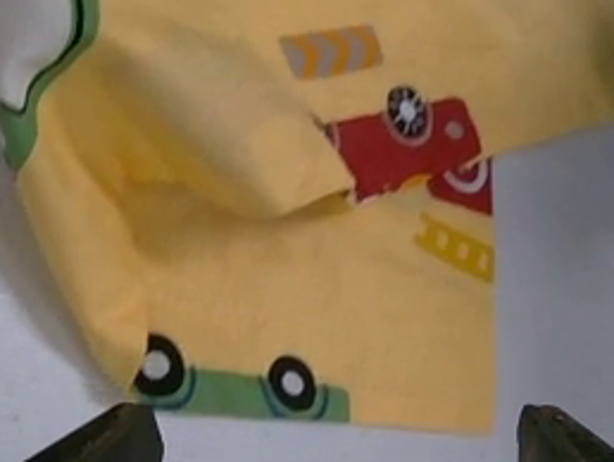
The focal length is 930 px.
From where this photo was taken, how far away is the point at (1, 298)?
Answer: ~232 mm
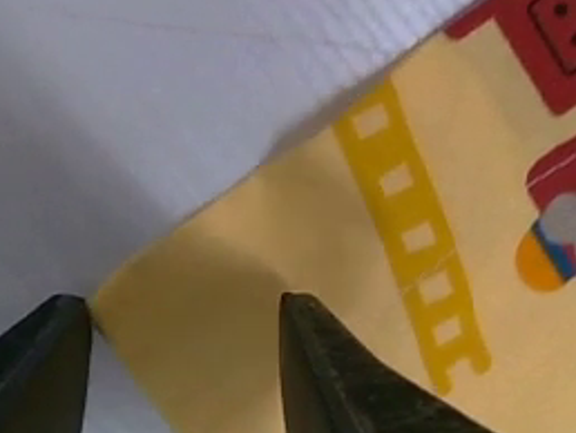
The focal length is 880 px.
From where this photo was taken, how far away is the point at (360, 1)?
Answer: ~146 mm
